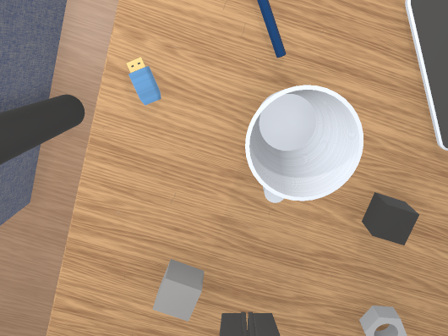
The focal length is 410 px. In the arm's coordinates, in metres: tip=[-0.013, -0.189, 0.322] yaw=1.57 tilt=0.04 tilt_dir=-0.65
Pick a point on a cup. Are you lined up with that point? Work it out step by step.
Cup: pixel (304, 142)
Going straight down, the gripper lands at: (237, 148)
Error right in the picture ≈ 0.062 m
Error up in the picture ≈ 0.008 m
Picture right, in the arm's axes = (cos(yaw), sin(yaw)) = (cos(1.57), sin(1.57)) = (0.001, 1.000)
Picture up, in the arm's axes = (-sin(yaw), cos(yaw)) = (-1.000, 0.001)
Move = error right * picture right + error up * picture up = 0.062 * (0.001, 1.000) + 0.008 * (-1.000, 0.001) = (-0.008, 0.062) m
New position = tip + move = (-0.013, -0.189) + (-0.008, 0.062) = (-0.021, -0.127) m
Length of the move = sqrt((-0.008)^2 + 0.062^2) = 0.063 m
Lined up (within 0.02 m)? 0.063 >= 0.02, so no
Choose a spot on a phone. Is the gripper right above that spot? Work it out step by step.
Phone: pixel (446, 54)
Going straight down, the gripper lands at: (237, 148)
Error right in the picture ≈ 0.178 m
Error up in the picture ≈ 0.089 m
Picture right, in the arm's axes = (cos(yaw), sin(yaw)) = (cos(1.57), sin(1.57)) = (0.001, 1.000)
Picture up, in the arm's axes = (-sin(yaw), cos(yaw)) = (-1.000, 0.001)
Move = error right * picture right + error up * picture up = 0.178 * (0.001, 1.000) + 0.089 * (-1.000, 0.001) = (-0.089, 0.178) m
New position = tip + move = (-0.013, -0.189) + (-0.089, 0.178) = (-0.102, -0.011) m
Length of the move = sqrt((-0.089)^2 + 0.178^2) = 0.199 m
Lined up (within 0.02 m)? 0.199 >= 0.02, so no
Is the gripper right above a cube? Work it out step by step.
Cube: pixel (179, 290)
Going straight down, the gripper lands at: (237, 148)
Error right in the picture ≈ -0.051 m
Error up in the picture ≈ -0.130 m
Picture right, in the arm's axes = (cos(yaw), sin(yaw)) = (cos(1.57), sin(1.57)) = (0.001, 1.000)
Picture up, in the arm's axes = (-sin(yaw), cos(yaw)) = (-1.000, 0.001)
Move = error right * picture right + error up * picture up = -0.051 * (0.001, 1.000) + (-0.130) * (-1.000, 0.001) = (0.130, -0.051) m
New position = tip + move = (-0.013, -0.189) + (0.130, -0.051) = (0.117, -0.240) m
Length of the move = sqrt(0.130^2 + (-0.051)^2) = 0.140 m
Lined up (within 0.02 m)? 0.140 >= 0.02, so no
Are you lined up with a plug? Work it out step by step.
Plug: pixel (144, 81)
Going straight down, the gripper lands at: (237, 148)
Error right in the picture ≈ -0.082 m
Error up in the picture ≈ 0.060 m
Picture right, in the arm's axes = (cos(yaw), sin(yaw)) = (cos(1.57), sin(1.57)) = (0.001, 1.000)
Picture up, in the arm's axes = (-sin(yaw), cos(yaw)) = (-1.000, 0.001)
Move = error right * picture right + error up * picture up = -0.082 * (0.001, 1.000) + 0.060 * (-1.000, 0.001) = (-0.060, -0.082) m
New position = tip + move = (-0.013, -0.189) + (-0.060, -0.082) = (-0.073, -0.271) m
Length of the move = sqrt((-0.060)^2 + (-0.082)^2) = 0.102 m
Lined up (within 0.02 m)? 0.102 >= 0.02, so no
